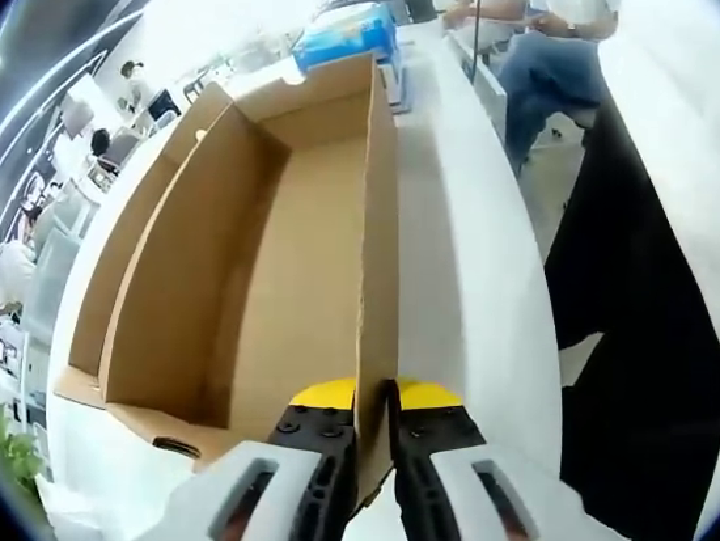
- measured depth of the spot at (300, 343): 179 millimetres.
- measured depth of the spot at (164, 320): 155 millimetres.
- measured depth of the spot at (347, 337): 171 millimetres.
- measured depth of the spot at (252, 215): 256 millimetres.
